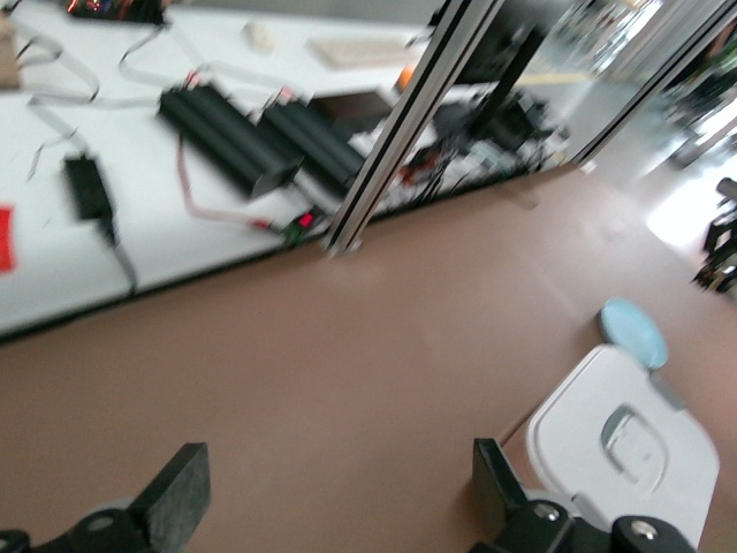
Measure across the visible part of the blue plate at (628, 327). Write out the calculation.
True size ≈ 18.1 cm
Opposite edges: (601, 309), (667, 352)
Apparent size = √((667 - 601)² + (352 - 309)²) = 79 px
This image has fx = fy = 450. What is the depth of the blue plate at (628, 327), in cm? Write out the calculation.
Distance from the camera = focal length × true size / apparent size = 450 × 18.1 / 79 = 103.1 cm
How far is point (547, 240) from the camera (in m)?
1.17
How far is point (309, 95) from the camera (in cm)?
107.3
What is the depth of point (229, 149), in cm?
77.1
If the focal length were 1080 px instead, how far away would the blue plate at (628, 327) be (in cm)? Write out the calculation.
Distance from the camera = focal length × true size / apparent size = 1080 × 18.1 / 79 = 247.4 cm
